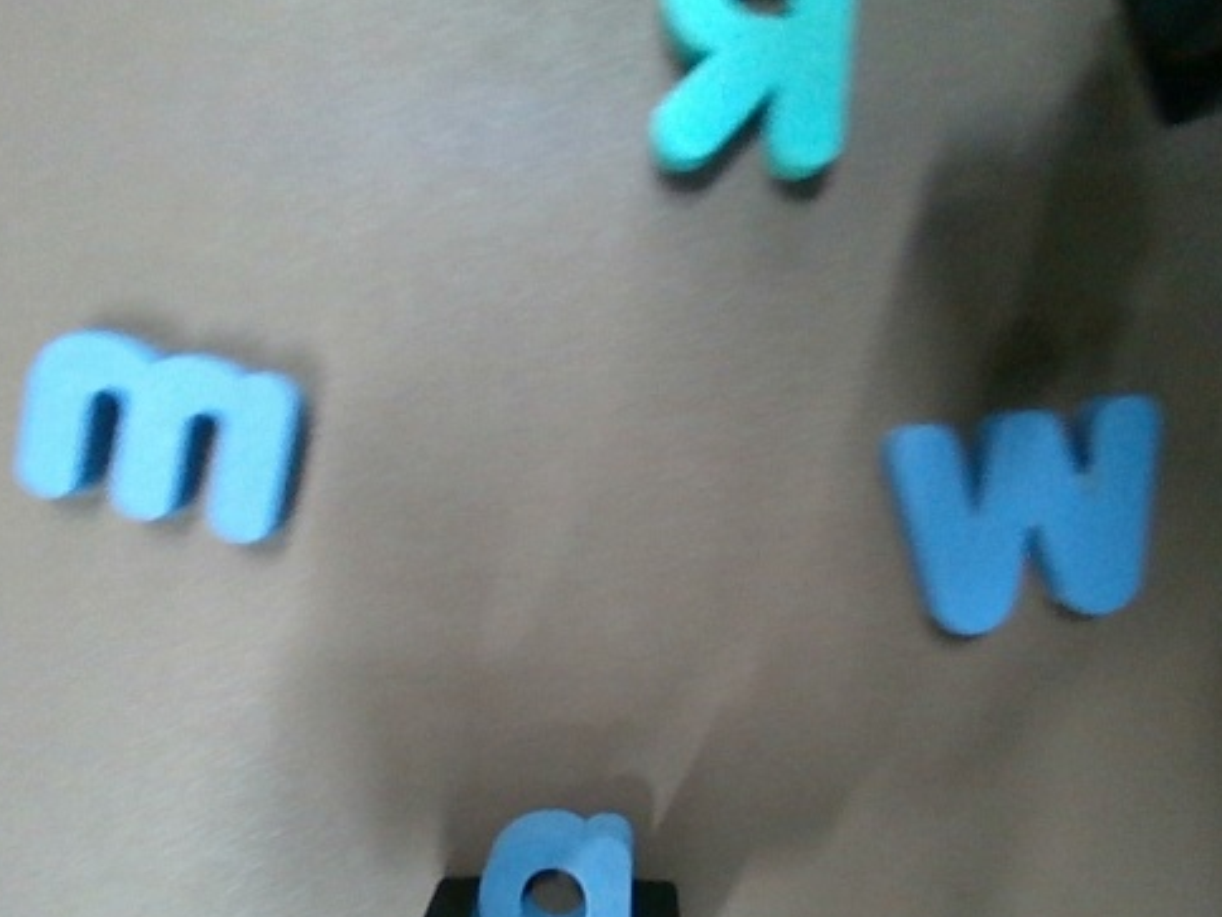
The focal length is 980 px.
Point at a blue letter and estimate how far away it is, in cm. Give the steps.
Location: (1054, 509)
Opposite edges: (908, 536), (1150, 501)
Span in the image = sqrt((1150 - 908)^2 + (536 - 501)^2) = 245 px
Real span: about 3.6 cm
Depth = focal length * real span / span in the image = 980 * 3.6 / 245 = 14.4 cm
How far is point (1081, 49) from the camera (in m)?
0.138
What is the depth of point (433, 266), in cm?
14.0
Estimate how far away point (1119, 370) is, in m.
0.146
